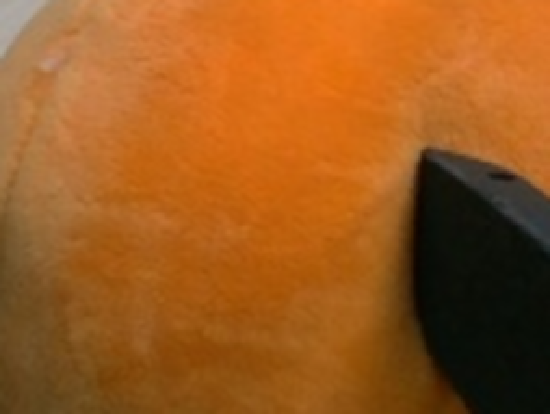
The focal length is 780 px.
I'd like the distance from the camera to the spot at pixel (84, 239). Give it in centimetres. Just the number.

8.7

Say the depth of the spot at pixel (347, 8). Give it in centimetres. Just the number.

9.6

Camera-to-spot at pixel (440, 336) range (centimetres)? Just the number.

9.1

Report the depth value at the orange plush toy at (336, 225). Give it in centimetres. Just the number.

9.1

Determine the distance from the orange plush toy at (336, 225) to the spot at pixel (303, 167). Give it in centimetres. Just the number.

0.7

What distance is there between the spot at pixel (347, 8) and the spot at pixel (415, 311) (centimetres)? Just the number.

3.6

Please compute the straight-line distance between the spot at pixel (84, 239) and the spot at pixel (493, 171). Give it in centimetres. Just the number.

4.6

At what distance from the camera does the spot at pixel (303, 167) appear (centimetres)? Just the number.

9.1

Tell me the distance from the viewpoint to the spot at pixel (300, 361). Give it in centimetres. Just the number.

8.9

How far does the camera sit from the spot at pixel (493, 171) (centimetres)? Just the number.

9.3

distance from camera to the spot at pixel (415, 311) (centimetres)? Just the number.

9.5

